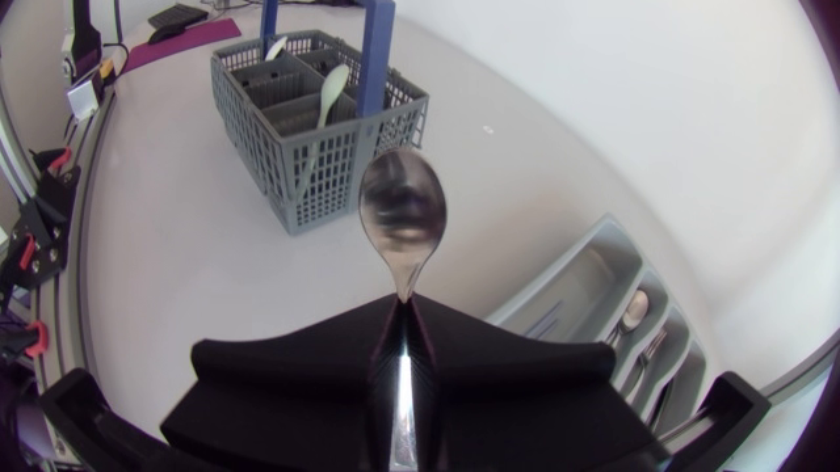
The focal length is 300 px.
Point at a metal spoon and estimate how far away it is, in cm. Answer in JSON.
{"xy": [400, 198], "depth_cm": 8.5}
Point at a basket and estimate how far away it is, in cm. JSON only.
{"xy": [267, 92], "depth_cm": 26.7}
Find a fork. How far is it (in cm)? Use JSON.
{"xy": [649, 353], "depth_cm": 25.8}
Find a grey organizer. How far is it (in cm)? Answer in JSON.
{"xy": [567, 307], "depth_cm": 29.2}
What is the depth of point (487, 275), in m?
0.299
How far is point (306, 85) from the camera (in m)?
0.263
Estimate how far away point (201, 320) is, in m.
0.199
